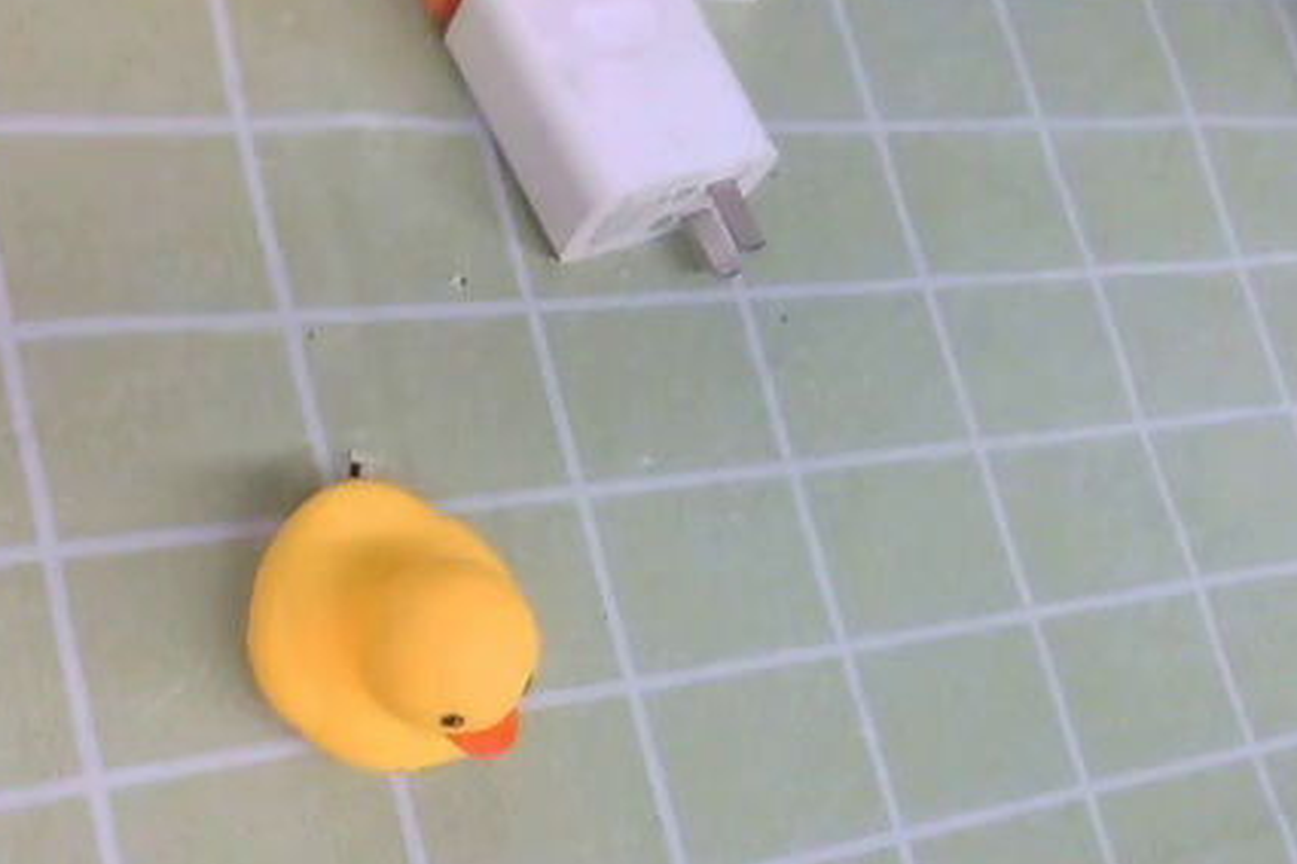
Input: What gripper opening do I need for the yellow duck? Round it.
Output: approximately 5 centimetres
